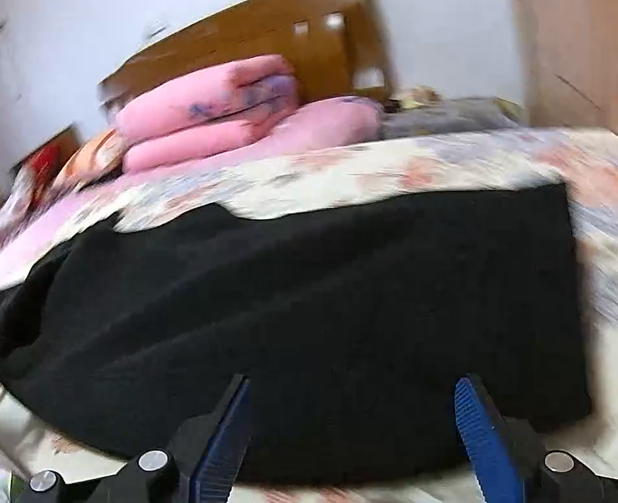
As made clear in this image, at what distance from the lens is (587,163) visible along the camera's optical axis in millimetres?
369

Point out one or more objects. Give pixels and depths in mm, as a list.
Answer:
- pants [326, 309]: 226 mm

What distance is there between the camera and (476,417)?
94mm

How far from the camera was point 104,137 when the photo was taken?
169.2 centimetres

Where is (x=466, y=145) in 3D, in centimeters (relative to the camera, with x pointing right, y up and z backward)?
(20.8, 14.7, -49.5)

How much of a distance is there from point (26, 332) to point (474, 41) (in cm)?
180.0

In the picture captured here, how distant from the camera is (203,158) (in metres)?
1.408

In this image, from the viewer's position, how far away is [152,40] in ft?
6.577

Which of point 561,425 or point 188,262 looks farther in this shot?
point 188,262

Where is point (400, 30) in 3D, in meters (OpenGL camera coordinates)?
(0.373, 0.996, -1.550)

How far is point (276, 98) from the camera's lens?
1.504m

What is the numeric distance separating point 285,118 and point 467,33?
873mm

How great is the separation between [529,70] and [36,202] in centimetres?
332.6

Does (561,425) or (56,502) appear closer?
(56,502)

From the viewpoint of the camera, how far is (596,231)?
0.861ft

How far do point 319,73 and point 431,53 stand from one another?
1.643ft

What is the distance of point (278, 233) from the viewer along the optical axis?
1.047 ft

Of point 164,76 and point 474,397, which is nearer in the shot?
point 474,397
